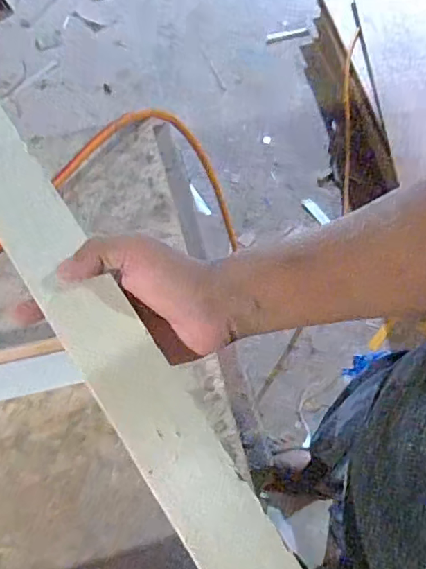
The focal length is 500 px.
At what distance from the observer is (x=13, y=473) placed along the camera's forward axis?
0.51 m

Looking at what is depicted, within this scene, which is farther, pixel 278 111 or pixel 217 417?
pixel 278 111

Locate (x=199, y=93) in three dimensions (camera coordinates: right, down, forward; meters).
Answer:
(-0.057, -0.776, 2.166)

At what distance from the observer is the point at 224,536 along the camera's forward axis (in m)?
0.32

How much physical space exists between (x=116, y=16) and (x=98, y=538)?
2.38 m

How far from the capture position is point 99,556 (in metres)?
0.47

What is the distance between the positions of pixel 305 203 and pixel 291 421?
835mm

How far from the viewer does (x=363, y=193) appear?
5.885 ft

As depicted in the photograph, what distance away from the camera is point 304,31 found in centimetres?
231.5

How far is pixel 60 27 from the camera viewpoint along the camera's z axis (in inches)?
89.03

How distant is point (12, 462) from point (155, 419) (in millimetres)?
269

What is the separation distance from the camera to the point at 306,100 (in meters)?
2.16

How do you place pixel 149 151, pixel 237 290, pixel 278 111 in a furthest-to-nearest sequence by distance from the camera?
pixel 278 111 > pixel 149 151 > pixel 237 290

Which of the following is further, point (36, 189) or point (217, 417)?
point (217, 417)

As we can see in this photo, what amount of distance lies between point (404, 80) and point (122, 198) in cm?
148.1

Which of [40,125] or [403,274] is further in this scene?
[40,125]

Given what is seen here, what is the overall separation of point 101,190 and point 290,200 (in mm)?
1248

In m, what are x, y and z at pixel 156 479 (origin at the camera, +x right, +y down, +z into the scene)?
(-0.037, 0.130, 0.323)

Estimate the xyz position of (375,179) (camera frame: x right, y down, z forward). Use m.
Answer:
(0.567, -0.358, 1.796)

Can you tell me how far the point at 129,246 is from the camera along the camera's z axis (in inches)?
14.23

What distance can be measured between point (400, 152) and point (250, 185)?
52.0 cm

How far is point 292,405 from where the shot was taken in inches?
57.46

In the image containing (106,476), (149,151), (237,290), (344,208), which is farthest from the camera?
(344,208)
